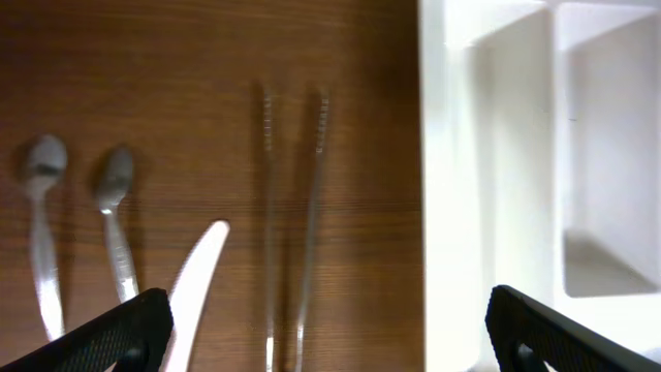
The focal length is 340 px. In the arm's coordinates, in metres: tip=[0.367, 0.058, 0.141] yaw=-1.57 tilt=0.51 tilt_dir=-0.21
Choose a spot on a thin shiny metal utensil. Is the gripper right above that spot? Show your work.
Thin shiny metal utensil: at (46, 158)
Spot straight below the gripper: (305, 240)
Gap right in the image ~ -0.176 m
Gap up in the image ~ 0.055 m
Image right, in the arm's axes = (cos(yaw), sin(yaw)) = (cos(-1.57), sin(-1.57)) = (0.001, -1.000)
Image up, in the arm's axes = (-sin(yaw), cos(yaw)) = (1.000, 0.001)
Move = gap right * image right + gap up * image up = -0.176 * (0.001, -1.000) + 0.055 * (1.000, 0.001) = (0.055, 0.176) m
Goal = tip + move = (0.367, 0.058) + (0.055, 0.176) = (0.422, 0.234) m
Distance to move = sqrt(0.055**2 + 0.176**2) = 0.184 m
Lined up (within 0.02 m)? 0.184 >= 0.02, so no
